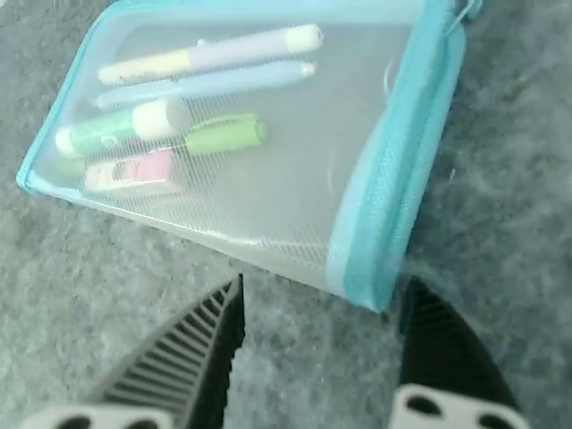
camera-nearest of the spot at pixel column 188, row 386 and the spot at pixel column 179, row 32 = spot at pixel column 188, row 386
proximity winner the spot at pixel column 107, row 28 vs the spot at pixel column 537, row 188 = spot at pixel column 537, row 188
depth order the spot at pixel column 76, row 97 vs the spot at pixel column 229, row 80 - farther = spot at pixel column 76, row 97
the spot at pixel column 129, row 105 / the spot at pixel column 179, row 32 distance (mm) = 46
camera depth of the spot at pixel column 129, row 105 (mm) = 217
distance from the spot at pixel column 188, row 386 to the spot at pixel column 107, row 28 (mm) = 229
